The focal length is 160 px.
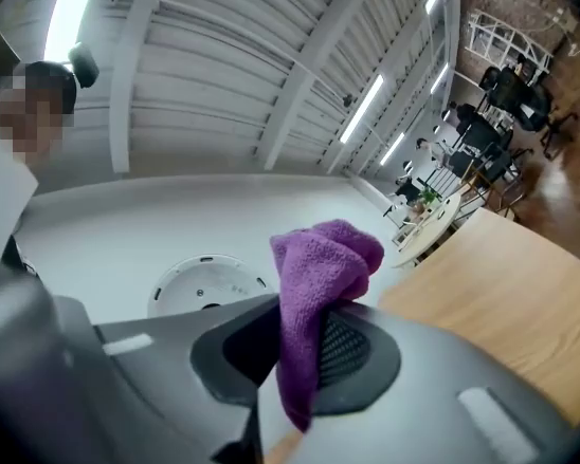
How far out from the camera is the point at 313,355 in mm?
93

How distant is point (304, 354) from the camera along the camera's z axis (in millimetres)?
94

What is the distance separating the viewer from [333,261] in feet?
0.295

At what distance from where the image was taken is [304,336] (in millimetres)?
92

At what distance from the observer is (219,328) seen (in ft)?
0.240

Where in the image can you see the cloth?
[319,286]

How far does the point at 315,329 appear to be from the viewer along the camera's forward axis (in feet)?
0.303
